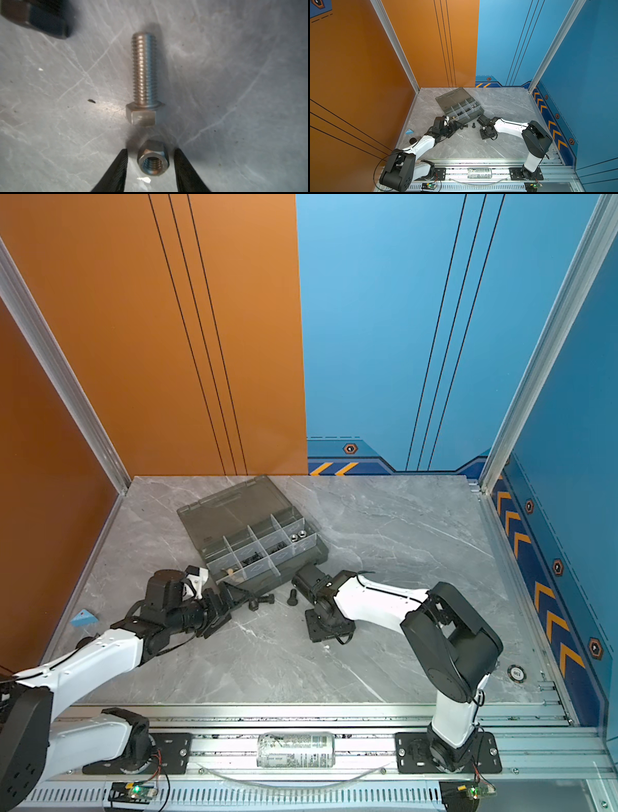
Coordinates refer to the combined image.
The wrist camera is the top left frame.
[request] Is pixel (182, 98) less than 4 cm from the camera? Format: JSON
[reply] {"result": false}
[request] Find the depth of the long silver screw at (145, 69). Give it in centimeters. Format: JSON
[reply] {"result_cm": 6.4}
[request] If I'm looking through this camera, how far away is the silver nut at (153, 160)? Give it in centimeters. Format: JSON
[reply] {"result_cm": 9.3}
